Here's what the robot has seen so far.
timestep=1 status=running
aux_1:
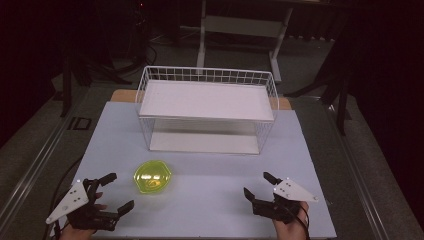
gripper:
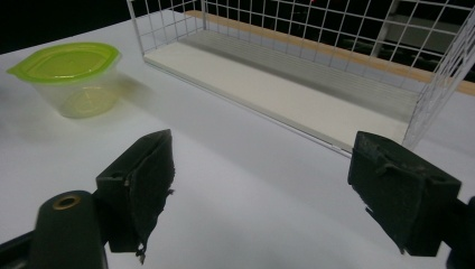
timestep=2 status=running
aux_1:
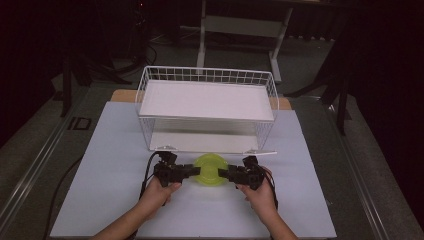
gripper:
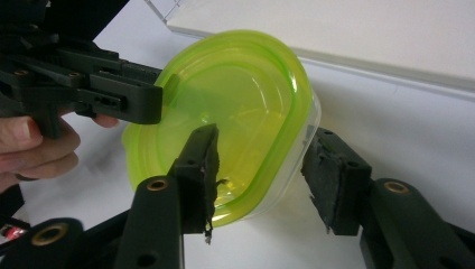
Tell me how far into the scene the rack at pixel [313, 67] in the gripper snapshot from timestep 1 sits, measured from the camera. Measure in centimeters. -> 38.1 centimetres
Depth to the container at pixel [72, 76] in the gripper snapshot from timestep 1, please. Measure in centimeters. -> 26.2 centimetres
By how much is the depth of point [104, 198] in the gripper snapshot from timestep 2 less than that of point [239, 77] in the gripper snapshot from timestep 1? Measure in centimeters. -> 13.1 centimetres
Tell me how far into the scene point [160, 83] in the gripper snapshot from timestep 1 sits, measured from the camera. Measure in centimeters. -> 36.8 centimetres
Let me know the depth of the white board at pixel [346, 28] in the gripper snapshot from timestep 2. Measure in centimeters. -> 17.2 centimetres
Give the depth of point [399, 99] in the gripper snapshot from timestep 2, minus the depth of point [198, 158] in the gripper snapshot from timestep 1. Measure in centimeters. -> -11.2 centimetres
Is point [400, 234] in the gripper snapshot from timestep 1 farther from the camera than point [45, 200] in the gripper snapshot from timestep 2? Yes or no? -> No
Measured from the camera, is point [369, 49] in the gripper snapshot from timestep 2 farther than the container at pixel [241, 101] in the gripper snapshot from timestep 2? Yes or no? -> Yes
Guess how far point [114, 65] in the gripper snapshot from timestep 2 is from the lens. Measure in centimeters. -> 17.0 centimetres
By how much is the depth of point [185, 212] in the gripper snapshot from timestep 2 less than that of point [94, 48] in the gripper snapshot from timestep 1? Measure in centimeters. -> 23.6 centimetres
